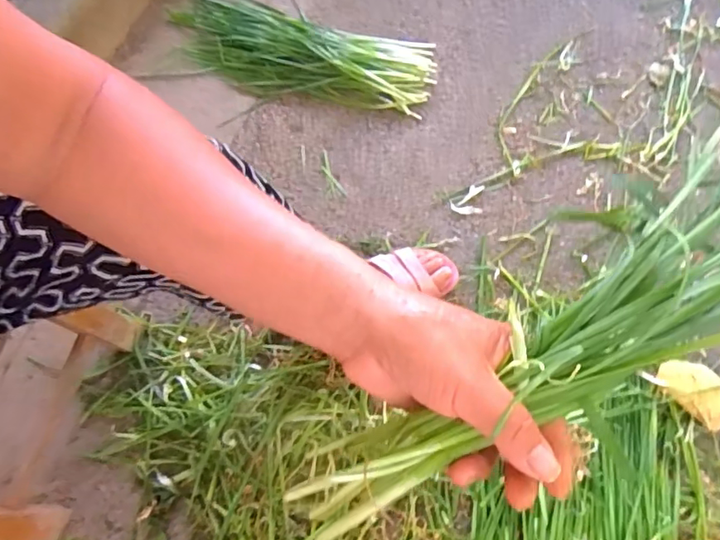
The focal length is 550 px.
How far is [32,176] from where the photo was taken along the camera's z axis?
0.295 m

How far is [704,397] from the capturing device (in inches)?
26.39

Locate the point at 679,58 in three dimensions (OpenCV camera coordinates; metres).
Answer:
(0.526, -0.347, 0.871)

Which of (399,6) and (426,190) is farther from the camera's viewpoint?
(399,6)

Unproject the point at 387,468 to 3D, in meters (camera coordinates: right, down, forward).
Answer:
(0.014, 0.099, 0.273)

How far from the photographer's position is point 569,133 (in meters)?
0.836

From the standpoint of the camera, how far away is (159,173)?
0.289 meters

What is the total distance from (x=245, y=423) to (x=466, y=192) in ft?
1.457

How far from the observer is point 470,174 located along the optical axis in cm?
82.4

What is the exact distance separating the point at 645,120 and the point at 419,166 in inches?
14.27

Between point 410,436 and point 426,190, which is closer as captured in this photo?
point 410,436

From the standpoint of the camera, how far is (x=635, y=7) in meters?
0.920

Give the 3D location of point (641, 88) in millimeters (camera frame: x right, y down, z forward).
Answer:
(453, -292, 856)

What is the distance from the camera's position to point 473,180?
2.690 ft

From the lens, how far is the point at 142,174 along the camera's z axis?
0.947 ft

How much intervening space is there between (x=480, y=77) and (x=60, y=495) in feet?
2.752

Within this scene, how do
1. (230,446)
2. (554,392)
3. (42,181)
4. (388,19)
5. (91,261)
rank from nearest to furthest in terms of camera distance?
(554,392), (42,181), (91,261), (230,446), (388,19)

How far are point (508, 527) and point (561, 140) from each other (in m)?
0.559

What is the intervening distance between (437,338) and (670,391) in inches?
21.84

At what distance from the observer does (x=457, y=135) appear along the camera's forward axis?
2.790 feet

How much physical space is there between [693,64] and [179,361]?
2.993 ft

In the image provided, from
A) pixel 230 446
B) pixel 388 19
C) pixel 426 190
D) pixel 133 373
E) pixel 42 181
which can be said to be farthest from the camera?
pixel 388 19

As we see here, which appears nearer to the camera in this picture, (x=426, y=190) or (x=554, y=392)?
(x=554, y=392)
